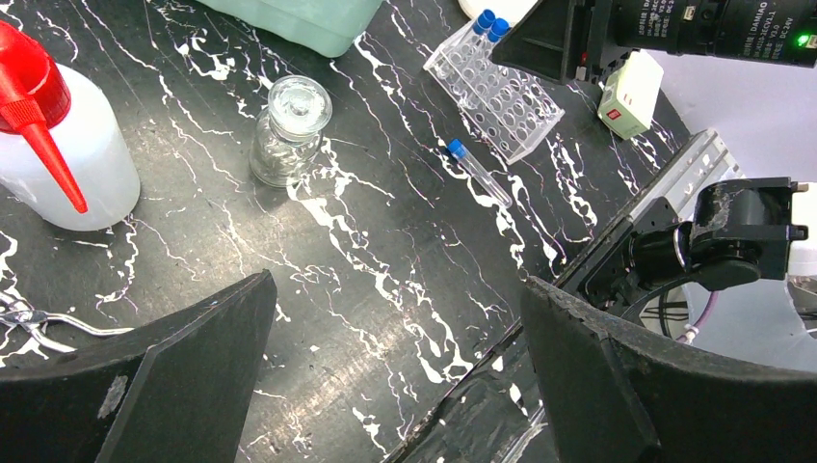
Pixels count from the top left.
Q1. Relative to the photo, should the blue cap seen at [500, 26] be pushed down or up so it arrives at the squeeze bottle? Return JSON.
A1. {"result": "down"}

Q2. Given that the squeeze bottle won't move, must the blue cap seen at [500, 26] go left or right to reach it? Return JSON.
A2. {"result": "left"}

Q3. To be at the squeeze bottle, must the blue cap seen at [500, 26] go farther from the camera or closer to it? Return JSON.
A3. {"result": "closer"}

